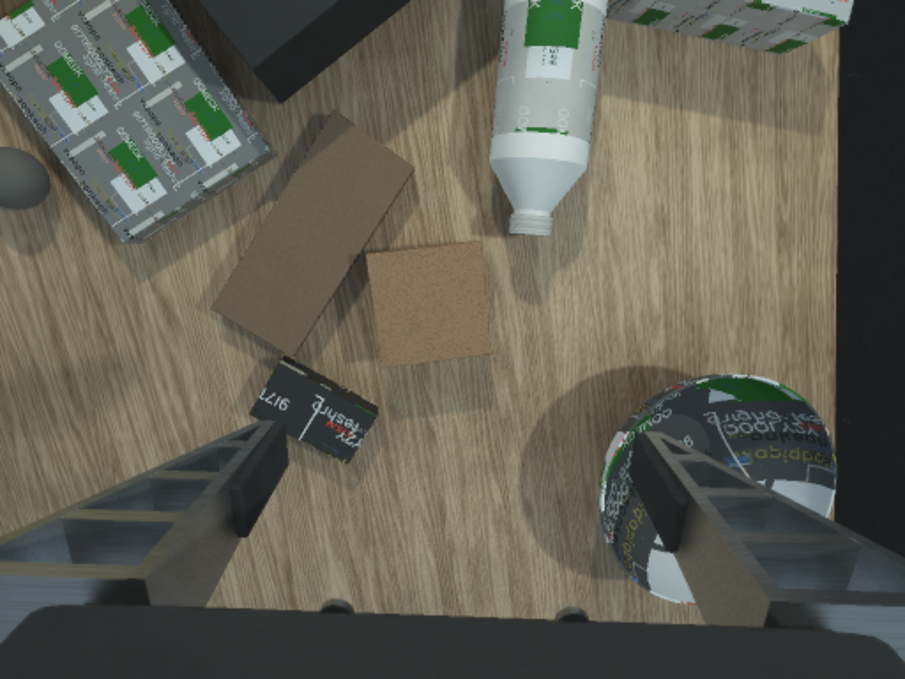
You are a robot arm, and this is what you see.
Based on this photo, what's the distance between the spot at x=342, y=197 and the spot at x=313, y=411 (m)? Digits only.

0.156

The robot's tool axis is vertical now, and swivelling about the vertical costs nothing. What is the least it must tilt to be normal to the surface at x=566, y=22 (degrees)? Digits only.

0

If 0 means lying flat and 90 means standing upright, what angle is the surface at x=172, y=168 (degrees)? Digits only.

0

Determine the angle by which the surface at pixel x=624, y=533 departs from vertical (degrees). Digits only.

34

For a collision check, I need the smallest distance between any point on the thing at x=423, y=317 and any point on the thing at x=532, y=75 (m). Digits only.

0.022

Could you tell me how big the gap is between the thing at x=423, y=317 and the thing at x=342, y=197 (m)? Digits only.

0.004

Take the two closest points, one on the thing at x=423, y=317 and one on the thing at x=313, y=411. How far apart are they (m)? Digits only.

0.037

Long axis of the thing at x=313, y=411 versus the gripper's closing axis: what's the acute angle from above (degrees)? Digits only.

30

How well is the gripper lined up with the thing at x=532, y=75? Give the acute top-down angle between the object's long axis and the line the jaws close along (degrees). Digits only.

86

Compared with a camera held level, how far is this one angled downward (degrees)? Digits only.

78

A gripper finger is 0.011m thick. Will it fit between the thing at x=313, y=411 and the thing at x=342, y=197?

No.

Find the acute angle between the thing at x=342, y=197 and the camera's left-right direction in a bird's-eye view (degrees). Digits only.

56

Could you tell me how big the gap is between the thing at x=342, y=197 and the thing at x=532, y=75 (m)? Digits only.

0.052

